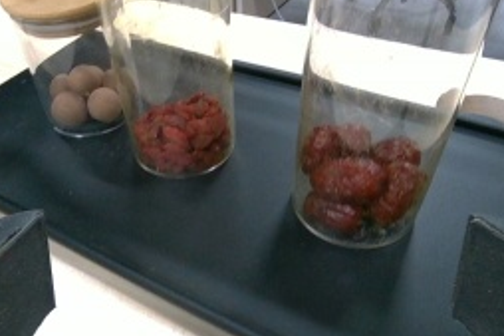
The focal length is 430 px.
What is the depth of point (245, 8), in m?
1.736
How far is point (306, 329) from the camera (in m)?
0.186
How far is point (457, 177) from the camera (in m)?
0.242
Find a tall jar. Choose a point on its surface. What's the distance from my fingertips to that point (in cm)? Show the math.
Where the fingertips would meet: at (243, 230), depth ≈ 11.2 cm
Tall jar: at (401, 10), depth ≈ 13.6 cm
Forward = object depth − fingertip depth = 13.6 − 11.2 = 2.4 cm
Right of the fingertips ≈ 5.2 cm
Down from the fingertips ≈ -6.8 cm
Distance = √(forward² + right² + down²) = √(2.4² + 5.2² + (-6.8)²) = 8.9 cm
